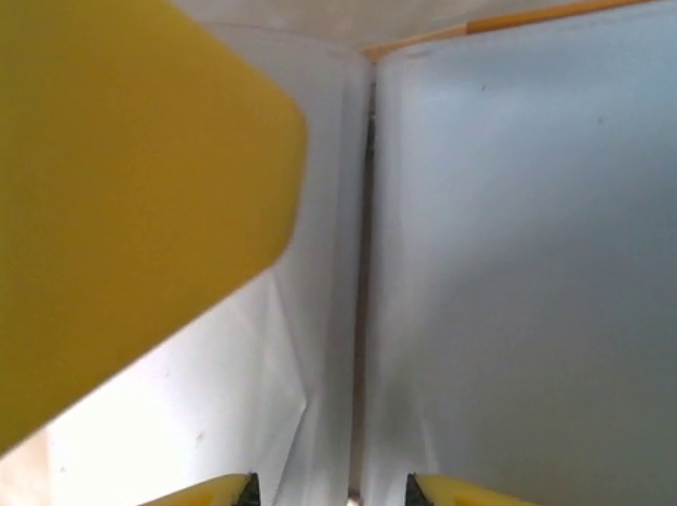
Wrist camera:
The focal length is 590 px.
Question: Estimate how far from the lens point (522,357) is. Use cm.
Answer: 9.3 centimeters.

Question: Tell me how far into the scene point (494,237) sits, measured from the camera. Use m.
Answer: 0.095 meters.

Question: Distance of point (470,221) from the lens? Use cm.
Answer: 9.7 centimeters.

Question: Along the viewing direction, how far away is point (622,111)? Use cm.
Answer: 8.7 centimeters.

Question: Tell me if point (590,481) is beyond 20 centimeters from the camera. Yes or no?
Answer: No.

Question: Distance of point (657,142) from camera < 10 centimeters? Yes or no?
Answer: Yes.

